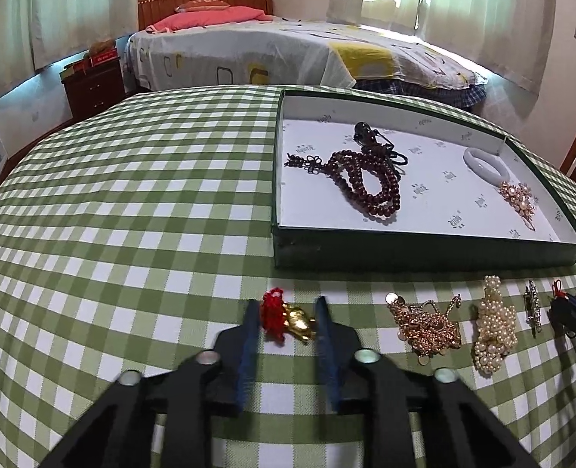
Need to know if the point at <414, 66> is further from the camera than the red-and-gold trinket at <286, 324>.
yes
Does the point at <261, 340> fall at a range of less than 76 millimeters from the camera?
no
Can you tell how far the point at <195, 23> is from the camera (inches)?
approx. 52.5 inches
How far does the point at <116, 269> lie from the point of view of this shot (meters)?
approx. 0.140 meters
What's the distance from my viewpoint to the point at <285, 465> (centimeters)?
approx. 7.9 centimeters
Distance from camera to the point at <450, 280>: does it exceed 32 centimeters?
no
